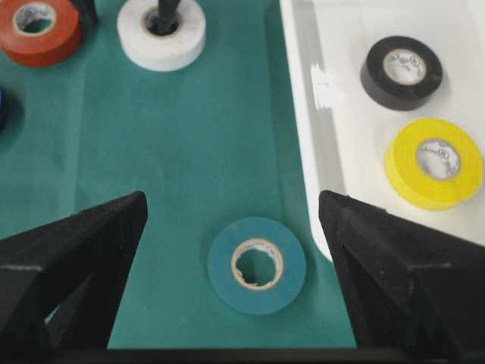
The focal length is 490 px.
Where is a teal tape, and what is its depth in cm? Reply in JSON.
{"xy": [250, 301], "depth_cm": 34.0}
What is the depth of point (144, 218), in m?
0.160
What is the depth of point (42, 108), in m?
0.402
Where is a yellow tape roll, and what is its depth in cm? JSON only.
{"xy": [428, 140], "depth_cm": 39.6}
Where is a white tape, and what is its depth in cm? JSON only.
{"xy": [170, 52], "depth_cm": 41.4}
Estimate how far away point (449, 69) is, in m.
0.445
